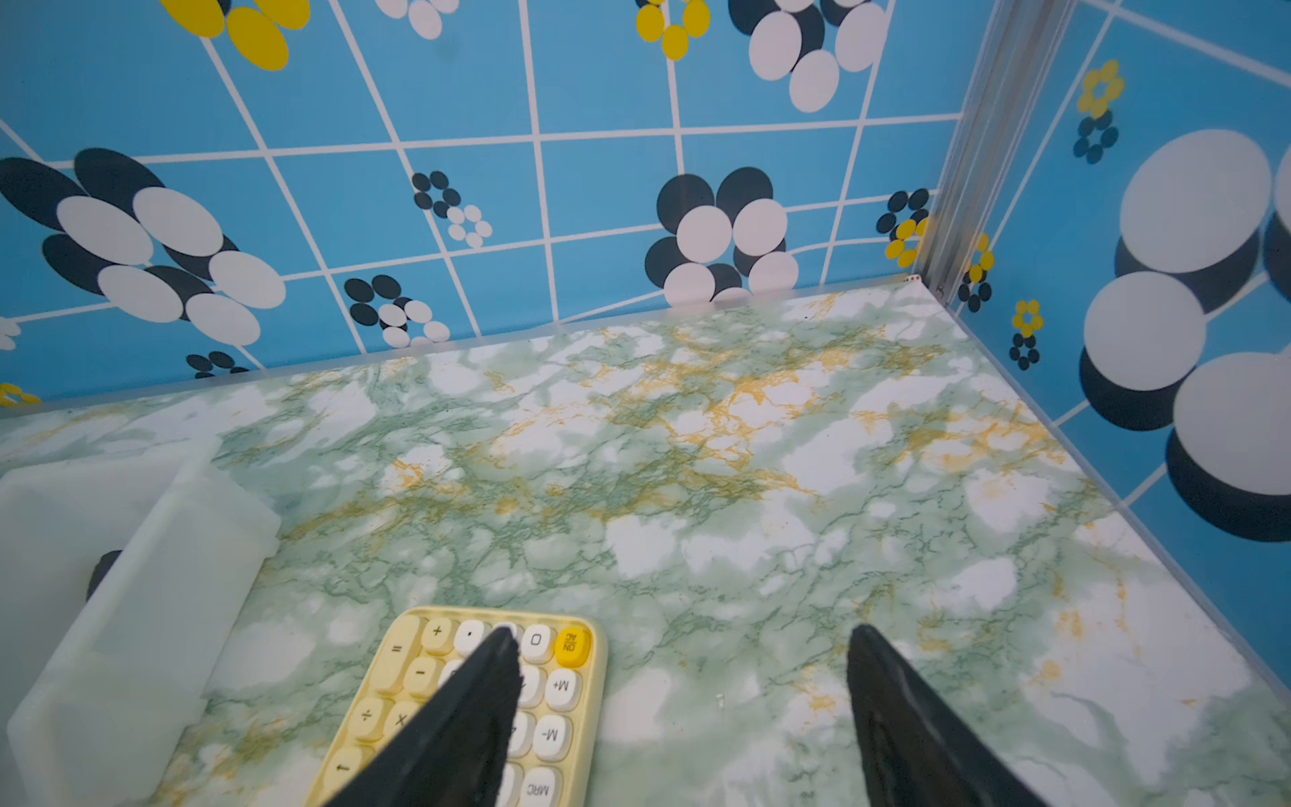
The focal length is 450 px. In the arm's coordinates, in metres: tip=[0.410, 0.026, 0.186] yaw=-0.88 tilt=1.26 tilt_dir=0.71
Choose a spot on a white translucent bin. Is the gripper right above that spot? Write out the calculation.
White translucent bin: pixel (136, 665)
Where the gripper would land: (687, 779)
Error right in the picture ≈ -0.267 m
Error up in the picture ≈ 0.041 m
Picture right, in the arm's axes = (cos(yaw), sin(yaw)) = (cos(-0.88), sin(-0.88)) = (0.637, -0.771)
Picture up, in the arm's axes = (-sin(yaw), cos(yaw)) = (0.771, 0.637)
Move = error right · picture right + error up · picture up = -0.267 · (0.637, -0.771) + 0.041 · (0.771, 0.637) = (-0.138, 0.232) m
Goal = tip + move = (0.410, 0.026) + (-0.138, 0.232) = (0.272, 0.258) m
Length of the move = √((-0.138)² + 0.232²) = 0.270 m
Lined up (within 0.02 m)? 0.270 ≥ 0.02, so no
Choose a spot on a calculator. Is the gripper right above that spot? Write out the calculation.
Calculator: pixel (432, 637)
Where the gripper would land: (687, 779)
Error right in the picture ≈ -0.132 m
Error up in the picture ≈ 0.055 m
Picture right, in the arm's axes = (cos(yaw), sin(yaw)) = (cos(-0.88), sin(-0.88)) = (0.637, -0.771)
Picture up, in the arm's axes = (-sin(yaw), cos(yaw)) = (0.771, 0.637)
Move = error right · picture right + error up · picture up = -0.132 · (0.637, -0.771) + 0.055 · (0.771, 0.637) = (-0.042, 0.137) m
Goal = tip + move = (0.410, 0.026) + (-0.042, 0.137) = (0.368, 0.163) m
Length of the move = √((-0.042)² + 0.137²) = 0.143 m
Lined up (within 0.02 m)? 0.143 ≥ 0.02, so no
